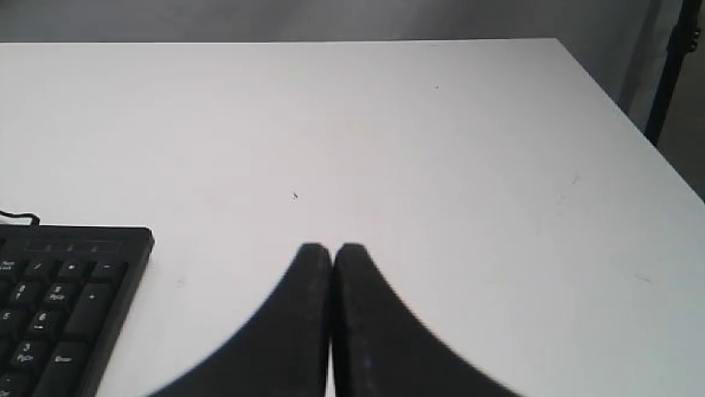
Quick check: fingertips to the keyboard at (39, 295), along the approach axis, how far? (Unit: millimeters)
177 mm.

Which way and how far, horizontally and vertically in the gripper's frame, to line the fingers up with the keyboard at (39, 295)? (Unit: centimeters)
Left by 15.6 cm, down by 11.3 cm.

